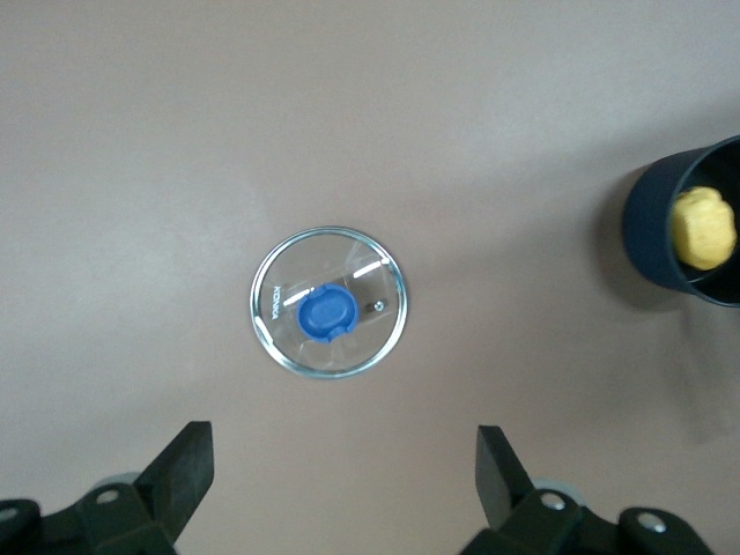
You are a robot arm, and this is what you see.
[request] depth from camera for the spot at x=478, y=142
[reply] Approx. 0.492 m.
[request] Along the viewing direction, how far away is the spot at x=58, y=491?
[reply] Approx. 0.504 m.
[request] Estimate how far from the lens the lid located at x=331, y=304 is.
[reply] Approx. 0.450 m.
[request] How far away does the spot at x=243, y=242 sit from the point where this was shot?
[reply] Approx. 0.487 m.
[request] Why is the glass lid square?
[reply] The glass lid is actually round, not square.
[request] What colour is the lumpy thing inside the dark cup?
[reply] It is yellow.
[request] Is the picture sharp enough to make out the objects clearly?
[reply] Yes, the objects are in focus and easy to make out.
